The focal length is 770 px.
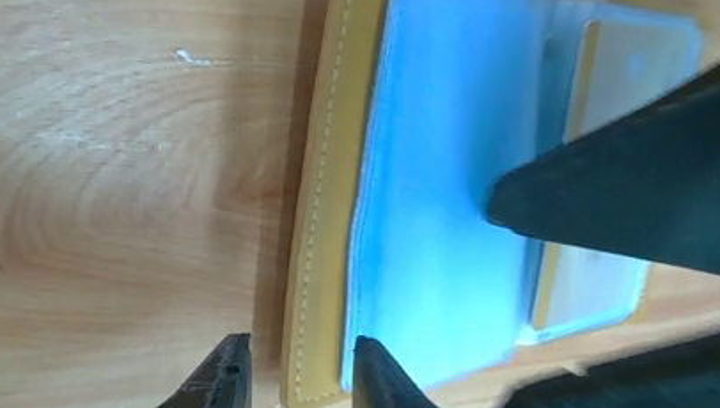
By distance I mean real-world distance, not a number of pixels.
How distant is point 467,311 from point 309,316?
4.9 cm

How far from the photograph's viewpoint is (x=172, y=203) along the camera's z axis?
15.4 centimetres

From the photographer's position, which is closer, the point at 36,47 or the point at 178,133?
the point at 36,47

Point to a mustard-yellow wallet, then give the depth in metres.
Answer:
(323,203), 0.165 metres

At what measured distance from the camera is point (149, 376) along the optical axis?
160mm

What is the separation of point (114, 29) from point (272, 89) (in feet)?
0.119

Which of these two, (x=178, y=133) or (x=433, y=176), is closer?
(x=178, y=133)

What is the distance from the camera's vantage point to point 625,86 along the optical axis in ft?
0.721

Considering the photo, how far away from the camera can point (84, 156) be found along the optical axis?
0.141 metres

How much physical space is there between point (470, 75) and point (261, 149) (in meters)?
0.052

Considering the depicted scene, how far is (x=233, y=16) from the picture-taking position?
0.154 meters

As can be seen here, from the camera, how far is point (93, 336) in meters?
0.149

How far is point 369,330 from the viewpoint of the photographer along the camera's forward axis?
0.179 m

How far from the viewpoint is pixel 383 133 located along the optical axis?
16.7 centimetres

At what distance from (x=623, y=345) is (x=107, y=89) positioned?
0.213 m

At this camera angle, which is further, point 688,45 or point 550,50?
point 688,45

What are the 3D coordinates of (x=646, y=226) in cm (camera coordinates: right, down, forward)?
(6.6, 0.5, 18.4)

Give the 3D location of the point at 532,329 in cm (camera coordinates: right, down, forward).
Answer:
(4.9, 3.6, 22.0)
